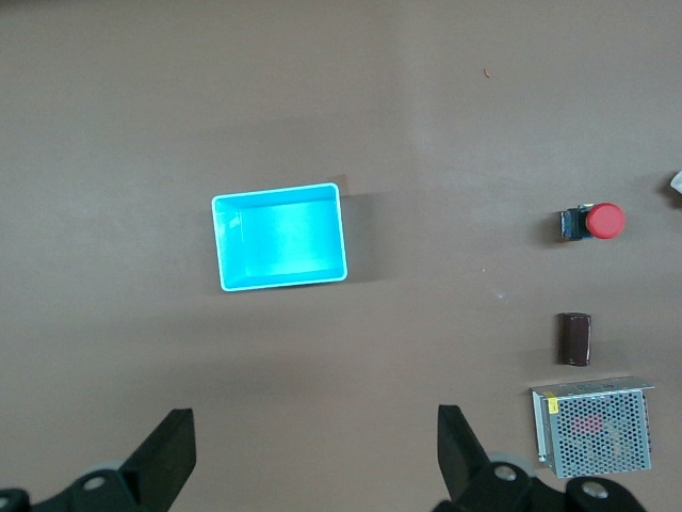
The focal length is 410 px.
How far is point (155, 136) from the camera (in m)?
0.535
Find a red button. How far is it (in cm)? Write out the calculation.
Location: (604, 218)
Endpoints: (586, 220), (624, 220)
Size in pixels = 624 - 586 = 38 px
Actual size: about 4.0 cm
Depth = focal length * actual size / size in pixels = 410 * 4.0 / 38 = 43.2 cm
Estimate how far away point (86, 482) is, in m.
0.103
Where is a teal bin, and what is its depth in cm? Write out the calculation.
Location: (280, 235)
Endpoints: (217, 244), (342, 231)
Size in pixels = sqrt((342 - 217)^2 + (244 - 231)^2) = 126 px
Actual size: about 15.3 cm
Depth = focal length * actual size / size in pixels = 410 * 15.3 / 126 = 49.8 cm
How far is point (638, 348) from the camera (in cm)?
51.2
